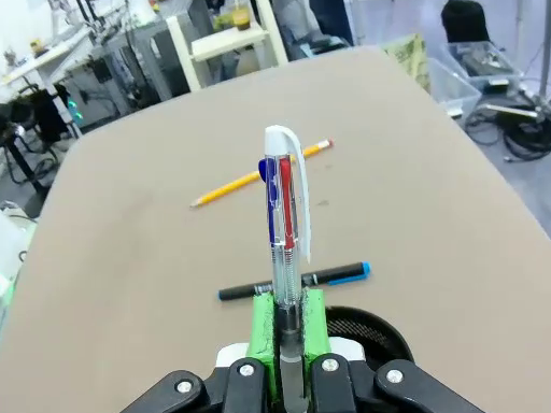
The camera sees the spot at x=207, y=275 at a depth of 14.2in.
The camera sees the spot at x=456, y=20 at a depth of 84.7in.
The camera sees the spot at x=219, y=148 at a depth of 20.3in.
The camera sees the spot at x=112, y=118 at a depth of 118.8in.
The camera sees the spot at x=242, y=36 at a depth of 60.6in.
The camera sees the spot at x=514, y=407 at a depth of 8.1in.
